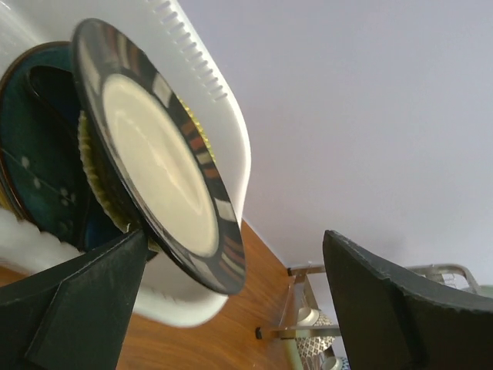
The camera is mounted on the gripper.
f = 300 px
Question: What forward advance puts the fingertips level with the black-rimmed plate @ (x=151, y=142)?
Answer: 11.2 cm ahead.

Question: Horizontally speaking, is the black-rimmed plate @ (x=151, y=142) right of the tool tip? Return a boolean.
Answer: False

